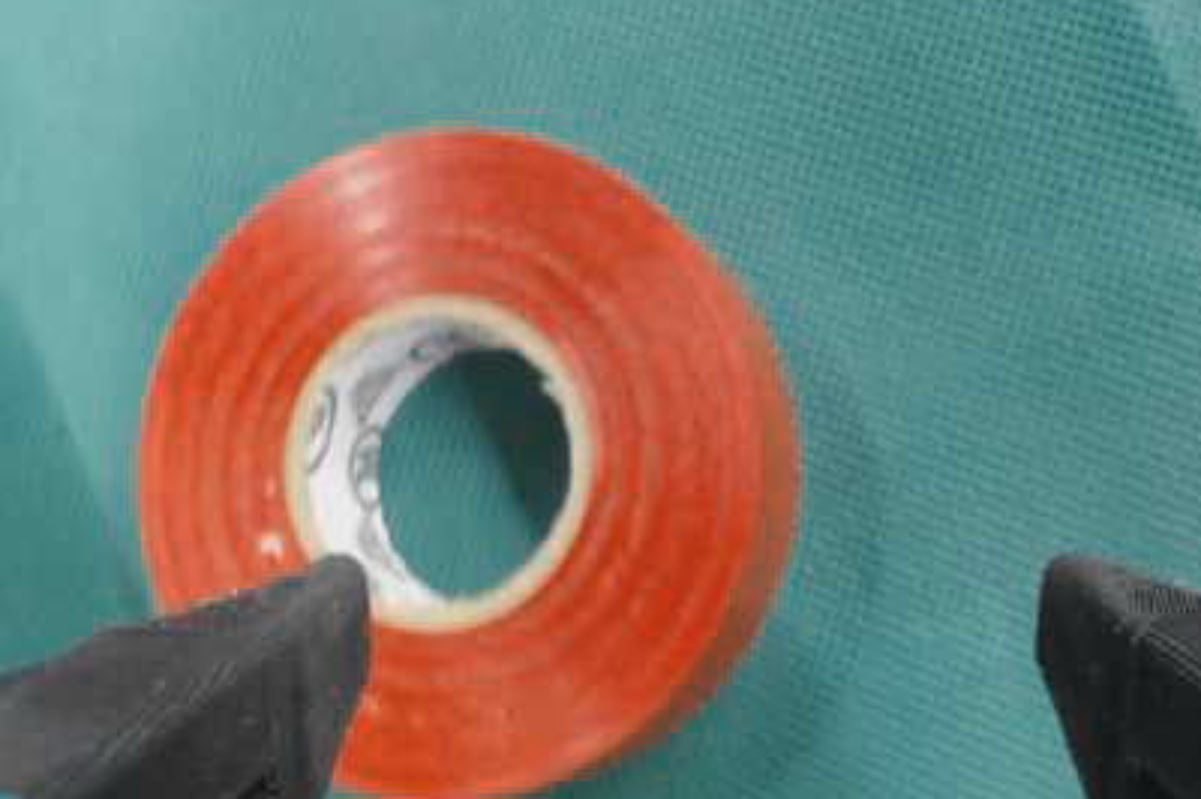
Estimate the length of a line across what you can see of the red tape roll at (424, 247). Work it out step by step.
True size ≈ 7.2 cm
Edge pixels: (239, 228), (700, 697)
Size in the image = √((700 - 239)² + (697 - 228)²) = 658 px
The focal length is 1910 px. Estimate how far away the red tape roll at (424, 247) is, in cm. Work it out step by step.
Distance from the camera = focal length · true size / size in the image = 1910 · 7.2 / 658 = 20.9 cm
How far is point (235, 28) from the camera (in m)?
0.237
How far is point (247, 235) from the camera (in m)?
0.211
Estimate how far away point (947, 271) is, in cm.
20.9
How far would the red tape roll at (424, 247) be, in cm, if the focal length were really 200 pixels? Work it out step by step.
Distance from the camera = focal length · true size / size in the image = 200 · 7.2 / 658 = 2.2 cm
